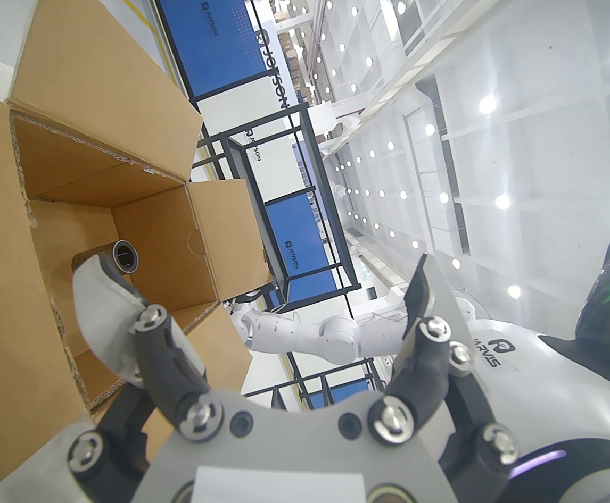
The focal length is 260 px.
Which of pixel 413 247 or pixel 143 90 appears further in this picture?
pixel 413 247

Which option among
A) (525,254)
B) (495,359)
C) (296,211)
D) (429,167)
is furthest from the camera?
(429,167)

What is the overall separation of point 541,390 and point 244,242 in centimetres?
51.0

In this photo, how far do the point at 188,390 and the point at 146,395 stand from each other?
0.079 ft

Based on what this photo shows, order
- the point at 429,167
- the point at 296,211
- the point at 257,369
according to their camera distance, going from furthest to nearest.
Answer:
the point at 429,167 > the point at 296,211 > the point at 257,369

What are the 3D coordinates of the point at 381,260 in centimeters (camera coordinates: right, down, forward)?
(212.1, 25.7, 715.8)

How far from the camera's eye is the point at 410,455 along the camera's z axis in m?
0.057

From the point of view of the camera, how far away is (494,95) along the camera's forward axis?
3.726 m

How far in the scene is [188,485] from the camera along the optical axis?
0.053 m

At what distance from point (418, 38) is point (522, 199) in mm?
3156

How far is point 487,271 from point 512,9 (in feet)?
13.498

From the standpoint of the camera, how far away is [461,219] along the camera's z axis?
5.135 m

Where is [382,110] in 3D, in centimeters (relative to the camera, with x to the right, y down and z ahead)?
(177.2, -321.3, 571.3)

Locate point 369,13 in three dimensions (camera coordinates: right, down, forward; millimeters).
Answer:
(1202, -4430, 4434)

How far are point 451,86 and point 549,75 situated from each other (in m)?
1.502

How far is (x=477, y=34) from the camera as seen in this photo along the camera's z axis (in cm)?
360.0

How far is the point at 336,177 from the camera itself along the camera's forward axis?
719.0 centimetres

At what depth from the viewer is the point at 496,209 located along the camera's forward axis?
4.308 m

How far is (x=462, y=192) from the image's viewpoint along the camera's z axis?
15.803ft

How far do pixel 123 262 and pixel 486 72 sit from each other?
17.444 feet

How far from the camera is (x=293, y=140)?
2901 mm

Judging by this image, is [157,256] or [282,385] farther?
[282,385]

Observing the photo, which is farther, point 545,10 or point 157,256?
point 545,10
